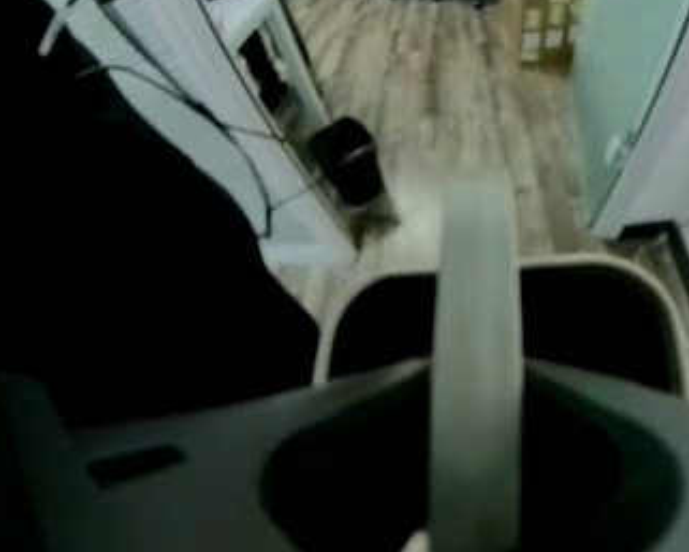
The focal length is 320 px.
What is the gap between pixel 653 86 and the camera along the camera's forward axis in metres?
0.374

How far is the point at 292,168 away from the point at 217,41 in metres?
0.346

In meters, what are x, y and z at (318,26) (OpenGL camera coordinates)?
(-0.330, 1.796, -2.074)

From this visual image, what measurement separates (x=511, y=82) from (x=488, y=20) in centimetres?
73.9

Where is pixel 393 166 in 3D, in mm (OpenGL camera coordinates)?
(186, 447, -1289)

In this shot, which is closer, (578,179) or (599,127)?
(599,127)

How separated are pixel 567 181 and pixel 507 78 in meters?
0.718

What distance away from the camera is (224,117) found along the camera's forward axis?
626 mm

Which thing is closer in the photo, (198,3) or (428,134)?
(198,3)

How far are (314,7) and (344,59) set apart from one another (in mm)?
1097

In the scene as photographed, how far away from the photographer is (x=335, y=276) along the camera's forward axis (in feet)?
3.898

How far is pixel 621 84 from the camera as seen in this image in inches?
20.84

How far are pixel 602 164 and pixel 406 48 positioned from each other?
1.445 m

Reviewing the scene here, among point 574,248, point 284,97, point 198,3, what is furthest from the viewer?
point 284,97

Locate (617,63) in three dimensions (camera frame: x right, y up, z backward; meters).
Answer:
(0.702, 0.571, -0.534)

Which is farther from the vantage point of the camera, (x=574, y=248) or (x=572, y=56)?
(x=572, y=56)

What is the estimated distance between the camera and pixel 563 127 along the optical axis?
104.6 cm

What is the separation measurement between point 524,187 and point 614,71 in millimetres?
533

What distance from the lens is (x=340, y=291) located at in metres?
1.161

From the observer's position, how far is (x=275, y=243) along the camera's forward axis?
3.888ft

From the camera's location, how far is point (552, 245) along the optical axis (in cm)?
91.4

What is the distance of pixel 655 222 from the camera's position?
691 millimetres

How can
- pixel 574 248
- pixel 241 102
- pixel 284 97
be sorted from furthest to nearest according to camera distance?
pixel 284 97
pixel 574 248
pixel 241 102
